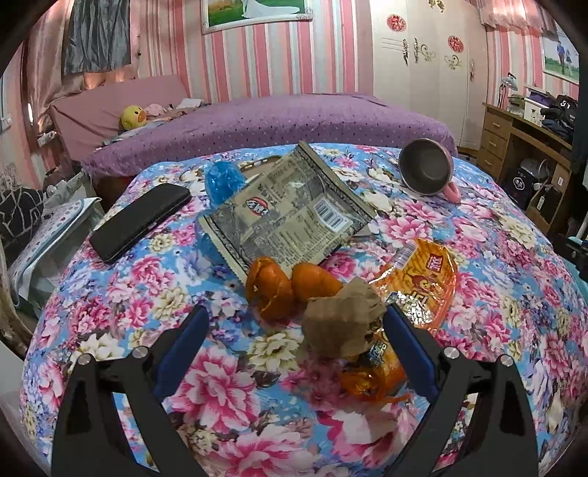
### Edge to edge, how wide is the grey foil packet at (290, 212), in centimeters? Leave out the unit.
12.5

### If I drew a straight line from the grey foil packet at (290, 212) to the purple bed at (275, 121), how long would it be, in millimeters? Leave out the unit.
835

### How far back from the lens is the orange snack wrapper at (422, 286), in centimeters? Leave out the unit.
15.9

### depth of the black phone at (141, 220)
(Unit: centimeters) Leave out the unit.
23.7

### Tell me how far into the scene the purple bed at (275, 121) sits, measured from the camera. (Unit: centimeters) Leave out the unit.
86.6

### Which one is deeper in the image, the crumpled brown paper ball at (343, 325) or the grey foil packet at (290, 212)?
grey foil packet

